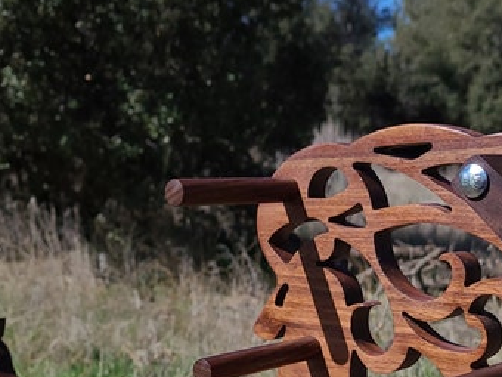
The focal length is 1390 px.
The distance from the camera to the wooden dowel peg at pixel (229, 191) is 97.9cm.
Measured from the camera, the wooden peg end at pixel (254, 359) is 98.7cm away.
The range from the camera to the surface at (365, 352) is 101.2cm.
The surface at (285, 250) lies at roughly 105.8cm from the camera.
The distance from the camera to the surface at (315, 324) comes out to 103.7cm.
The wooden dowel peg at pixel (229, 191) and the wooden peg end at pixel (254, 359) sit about 12.0cm from each other.
